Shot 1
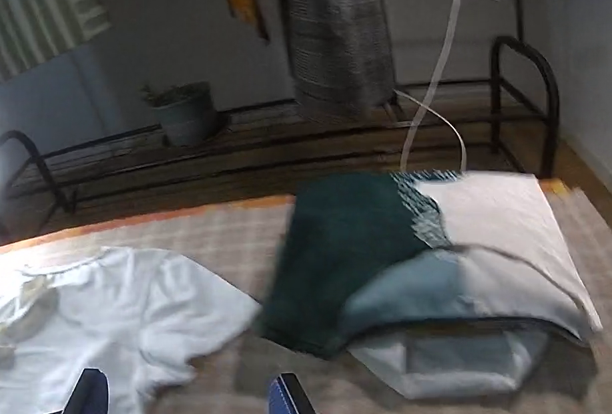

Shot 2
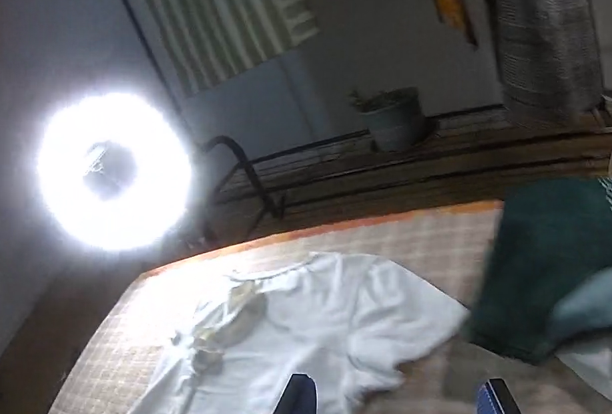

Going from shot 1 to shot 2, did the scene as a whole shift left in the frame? no
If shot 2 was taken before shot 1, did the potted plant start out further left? no
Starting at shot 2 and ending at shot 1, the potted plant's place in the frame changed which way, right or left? left
